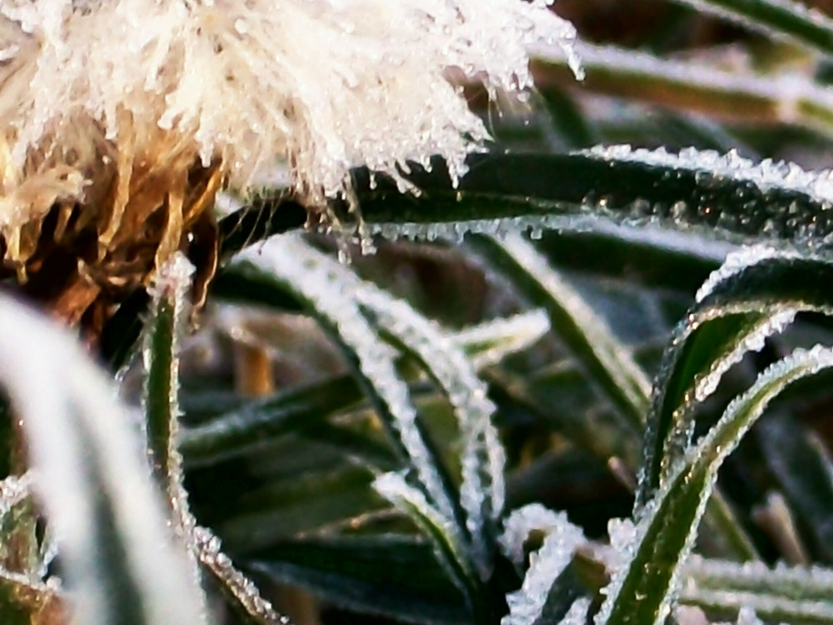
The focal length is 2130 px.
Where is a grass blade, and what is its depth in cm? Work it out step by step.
Location: (364, 362)
Opposite edges: (285, 238), (480, 575)
Size in the image = sqrt((480 - 285)**2 + (575 - 238)**2) = 389 px
Actual size ~ 1.4 cm
Distance from the camera = focal length * actual size / size in the image = 2130 * 1.4 / 389 = 7.7 cm
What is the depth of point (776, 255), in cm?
6.4
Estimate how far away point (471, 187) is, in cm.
6.7
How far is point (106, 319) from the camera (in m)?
0.066
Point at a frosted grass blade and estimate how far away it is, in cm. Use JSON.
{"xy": [762, 104], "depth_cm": 9.7}
